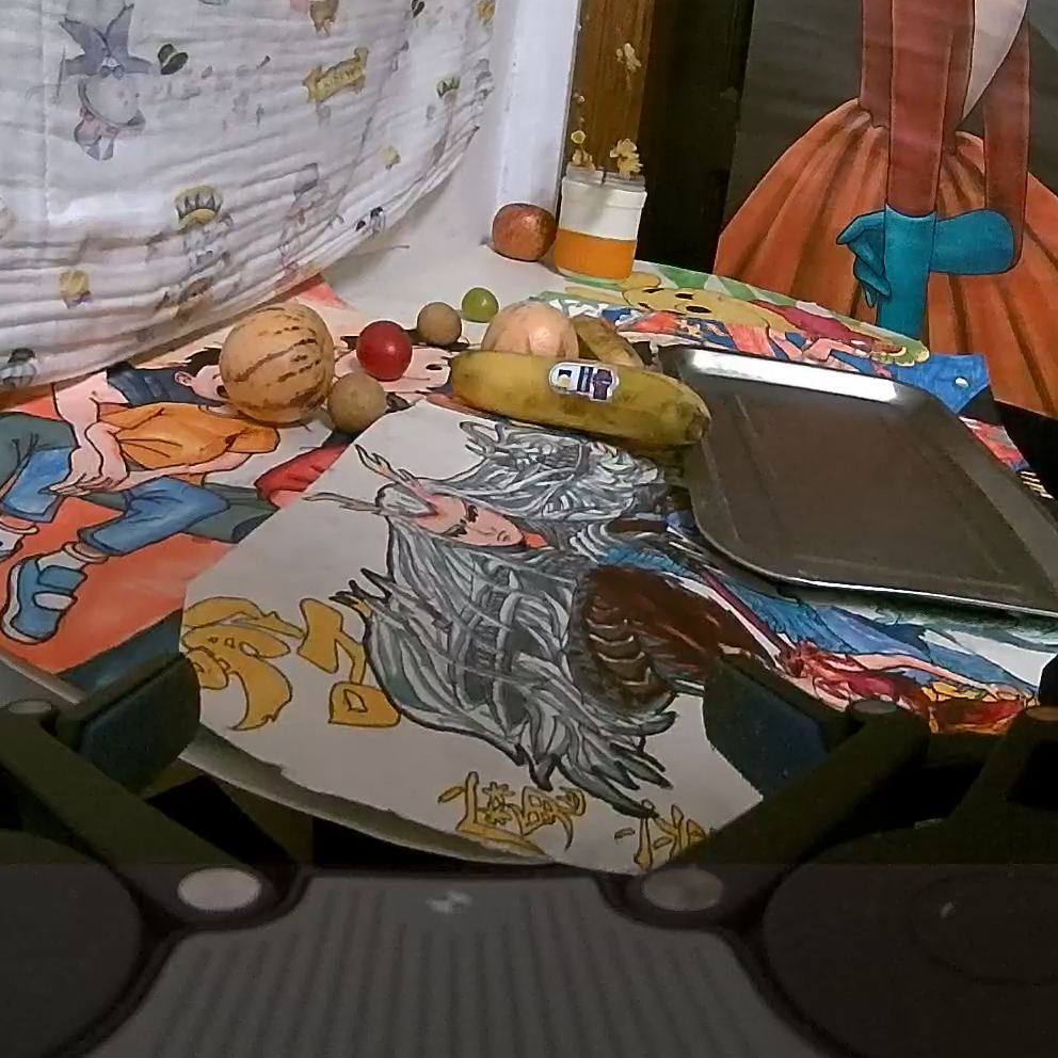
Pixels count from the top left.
With the metal tray at (826, 477) as the goal, is the required motion of the striped round melon to the left or to the right in the image?
Right.

Is the gripper opening of 0.08 metres wide enough to fit around the stickered banana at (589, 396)? True or false?
True.

Seen in the photo, is the stickered banana positioned left or right of the striped round melon?
Right.

Estimate the width of the striped round melon: is it below 0.12 metres? True or false?
True.

